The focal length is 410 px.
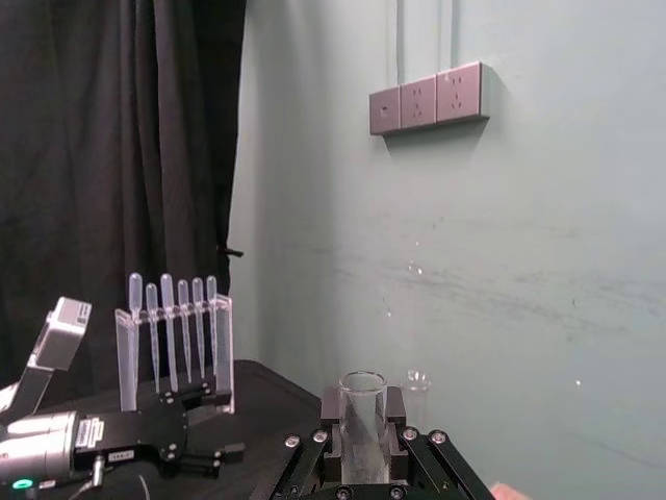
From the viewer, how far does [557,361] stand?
0.659 metres

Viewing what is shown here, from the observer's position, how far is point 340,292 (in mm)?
1049

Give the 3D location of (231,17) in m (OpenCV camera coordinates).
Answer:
(-0.295, -0.668, 1.135)

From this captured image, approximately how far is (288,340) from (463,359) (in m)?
0.607

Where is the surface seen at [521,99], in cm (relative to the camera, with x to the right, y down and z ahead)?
(30.3, -25.8, 66.8)

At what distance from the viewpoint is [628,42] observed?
55.7 centimetres

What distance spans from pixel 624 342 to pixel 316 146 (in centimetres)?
79.2

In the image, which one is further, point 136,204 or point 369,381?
point 136,204

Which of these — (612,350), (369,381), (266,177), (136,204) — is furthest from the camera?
(266,177)

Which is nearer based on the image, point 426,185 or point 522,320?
point 522,320

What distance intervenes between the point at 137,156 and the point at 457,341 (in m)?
0.855

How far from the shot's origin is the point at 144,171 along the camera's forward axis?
98.4cm

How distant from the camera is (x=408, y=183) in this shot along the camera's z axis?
2.817 feet

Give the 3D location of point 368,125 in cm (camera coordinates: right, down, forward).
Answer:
(7.2, -29.7, 92.7)

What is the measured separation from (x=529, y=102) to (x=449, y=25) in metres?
0.224

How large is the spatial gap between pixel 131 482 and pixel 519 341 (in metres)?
0.615

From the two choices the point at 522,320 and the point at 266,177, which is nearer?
the point at 522,320

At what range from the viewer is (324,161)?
105.6cm

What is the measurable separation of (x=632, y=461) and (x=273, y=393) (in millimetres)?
562

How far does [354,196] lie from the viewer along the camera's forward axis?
38.67 inches

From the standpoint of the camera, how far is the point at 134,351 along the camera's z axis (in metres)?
0.560

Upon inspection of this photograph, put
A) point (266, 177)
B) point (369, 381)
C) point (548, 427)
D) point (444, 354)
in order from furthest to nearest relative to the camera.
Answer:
point (266, 177), point (444, 354), point (548, 427), point (369, 381)

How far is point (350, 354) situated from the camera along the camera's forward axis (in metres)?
1.045
